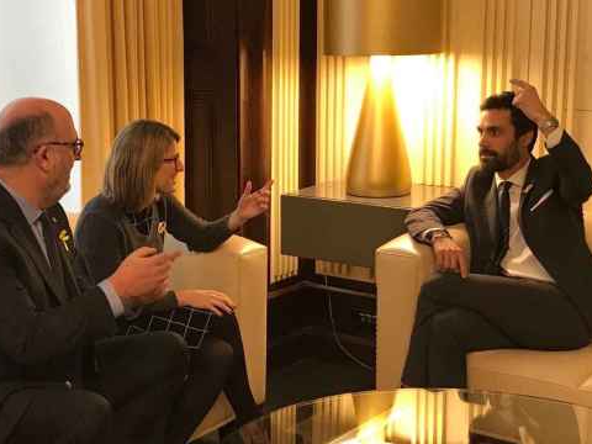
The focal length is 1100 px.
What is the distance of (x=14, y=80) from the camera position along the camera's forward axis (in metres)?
3.87

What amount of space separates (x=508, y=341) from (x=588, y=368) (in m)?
0.26

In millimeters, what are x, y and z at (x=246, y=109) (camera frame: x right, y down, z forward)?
(-205, -463, 4511)

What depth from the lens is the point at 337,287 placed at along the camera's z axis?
499 cm

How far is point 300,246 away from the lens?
4522mm

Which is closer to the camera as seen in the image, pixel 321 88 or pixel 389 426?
pixel 389 426

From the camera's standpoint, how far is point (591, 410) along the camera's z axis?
9.16 ft

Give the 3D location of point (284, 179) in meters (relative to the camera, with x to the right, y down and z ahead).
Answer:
(-0.05, -0.19, 4.86)

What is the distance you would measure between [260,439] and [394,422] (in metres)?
0.35

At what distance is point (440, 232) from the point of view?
3.69m

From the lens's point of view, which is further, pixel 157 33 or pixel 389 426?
pixel 157 33

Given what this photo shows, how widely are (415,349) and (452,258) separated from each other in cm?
32

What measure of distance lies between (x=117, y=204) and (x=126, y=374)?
1.91ft

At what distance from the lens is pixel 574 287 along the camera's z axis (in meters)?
3.54

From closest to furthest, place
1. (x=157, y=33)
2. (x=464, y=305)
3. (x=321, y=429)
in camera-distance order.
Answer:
(x=321, y=429)
(x=464, y=305)
(x=157, y=33)

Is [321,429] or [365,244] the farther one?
[365,244]

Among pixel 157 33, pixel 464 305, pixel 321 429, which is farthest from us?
pixel 157 33

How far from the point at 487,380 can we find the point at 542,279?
0.44 metres

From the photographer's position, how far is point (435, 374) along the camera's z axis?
3482 millimetres

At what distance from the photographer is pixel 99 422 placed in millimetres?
2630

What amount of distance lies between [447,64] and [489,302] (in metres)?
1.35

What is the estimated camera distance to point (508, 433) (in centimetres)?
270

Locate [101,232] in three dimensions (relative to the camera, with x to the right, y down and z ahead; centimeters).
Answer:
(-58, 3, 330)
